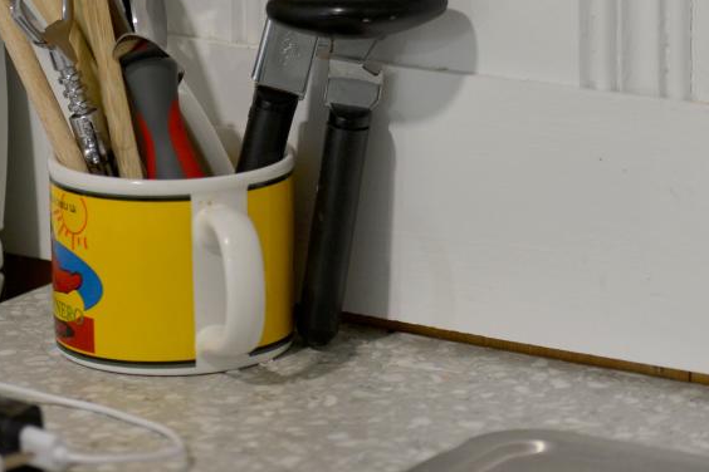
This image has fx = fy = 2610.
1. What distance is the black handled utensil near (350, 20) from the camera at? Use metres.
Approximately 1.101 metres
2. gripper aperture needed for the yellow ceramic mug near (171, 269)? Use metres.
Approximately 0.103 metres
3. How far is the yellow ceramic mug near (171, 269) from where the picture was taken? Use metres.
Approximately 1.128 metres
